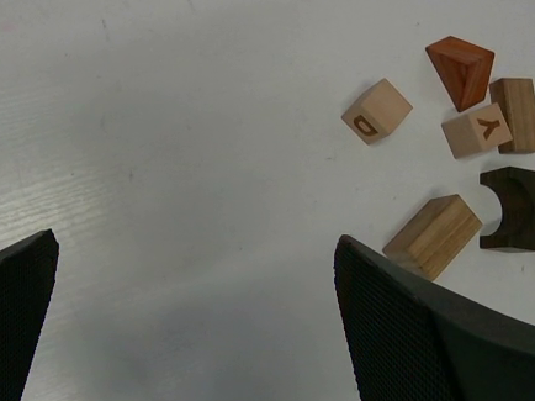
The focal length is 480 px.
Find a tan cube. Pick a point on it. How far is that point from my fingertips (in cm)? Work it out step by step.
Where the fingertips would meet: pixel (192, 243), depth ~ 14.9 cm
Tan cube: pixel (379, 111), depth ~ 33.2 cm
Ahead = object depth - fingertip depth = 33.2 - 14.9 = 18.3 cm
Right of the fingertips ~ 12.1 cm
Down from the fingertips ~ -6.9 cm
Distance = sqrt(ahead**2 + right**2 + down**2) = sqrt(18.3**2 + 12.1**2 + (-6.9)**2) = 23.0 cm
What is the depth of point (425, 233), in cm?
32.7
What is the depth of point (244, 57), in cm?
34.9
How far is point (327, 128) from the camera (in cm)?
35.4
